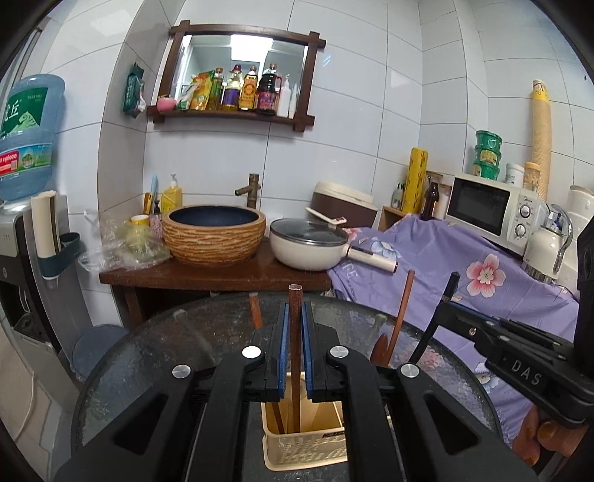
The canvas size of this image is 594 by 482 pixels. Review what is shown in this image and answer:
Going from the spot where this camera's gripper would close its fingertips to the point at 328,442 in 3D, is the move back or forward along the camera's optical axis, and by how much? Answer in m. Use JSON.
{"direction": "forward", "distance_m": 0.022}

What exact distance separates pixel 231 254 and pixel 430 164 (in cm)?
115.8

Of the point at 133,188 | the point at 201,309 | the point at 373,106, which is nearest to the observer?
the point at 201,309

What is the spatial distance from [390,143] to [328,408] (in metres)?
1.297

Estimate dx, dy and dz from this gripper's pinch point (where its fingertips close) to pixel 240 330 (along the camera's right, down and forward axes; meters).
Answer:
(-0.124, 0.142, 0.335)

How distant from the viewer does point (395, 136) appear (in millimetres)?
1103

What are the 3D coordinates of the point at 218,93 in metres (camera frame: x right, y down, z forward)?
(-0.333, -0.665, 0.763)

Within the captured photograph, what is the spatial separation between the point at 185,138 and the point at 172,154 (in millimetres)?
95

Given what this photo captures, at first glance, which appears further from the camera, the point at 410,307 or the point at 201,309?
the point at 410,307

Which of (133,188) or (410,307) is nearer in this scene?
(410,307)

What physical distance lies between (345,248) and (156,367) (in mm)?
649

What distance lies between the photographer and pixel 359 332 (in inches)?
20.04

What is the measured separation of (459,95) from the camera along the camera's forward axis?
0.765m

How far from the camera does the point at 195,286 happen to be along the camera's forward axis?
63.1cm

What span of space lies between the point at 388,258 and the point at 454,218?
0.470 m

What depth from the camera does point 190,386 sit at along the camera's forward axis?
2.39 inches

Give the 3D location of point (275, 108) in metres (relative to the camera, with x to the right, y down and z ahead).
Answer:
(-0.088, -0.593, 0.823)

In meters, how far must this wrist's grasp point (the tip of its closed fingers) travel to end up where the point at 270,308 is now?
0.448

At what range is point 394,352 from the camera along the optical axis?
1.441ft

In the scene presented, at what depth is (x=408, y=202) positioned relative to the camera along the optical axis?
3.535 feet

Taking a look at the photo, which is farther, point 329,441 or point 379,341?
point 379,341

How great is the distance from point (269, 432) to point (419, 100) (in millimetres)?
1613

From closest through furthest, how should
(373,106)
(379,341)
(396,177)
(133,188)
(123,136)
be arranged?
(379,341) → (123,136) → (133,188) → (373,106) → (396,177)

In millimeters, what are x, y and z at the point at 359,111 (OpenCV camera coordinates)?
(330, -728, 1006)

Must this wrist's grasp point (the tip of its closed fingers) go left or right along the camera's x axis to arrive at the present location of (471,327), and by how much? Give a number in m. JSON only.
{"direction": "right", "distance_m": 0.114}

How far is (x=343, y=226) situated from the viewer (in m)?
0.938

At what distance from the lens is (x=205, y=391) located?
0.210 ft
